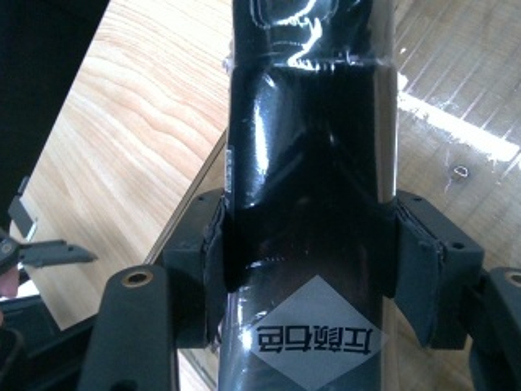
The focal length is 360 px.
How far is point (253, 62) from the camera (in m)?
0.077
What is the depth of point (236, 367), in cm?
8.0
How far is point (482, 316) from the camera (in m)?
0.066
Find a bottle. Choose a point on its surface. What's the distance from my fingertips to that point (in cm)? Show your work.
Where the fingertips would meet: pixel (304, 215), depth ≈ 11.2 cm
Bottle: pixel (308, 227), depth ≈ 7.9 cm
Forward = object depth - fingertip depth = 7.9 - 11.2 = -3.3 cm
Right of the fingertips ≈ -0.2 cm
Down from the fingertips ≈ 0.1 cm
Straight-line distance = sqrt(forward^2 + right^2 + down^2) = sqrt((-3.3)^2 + (-0.2)^2 + 0.1^2) = 3.3 cm
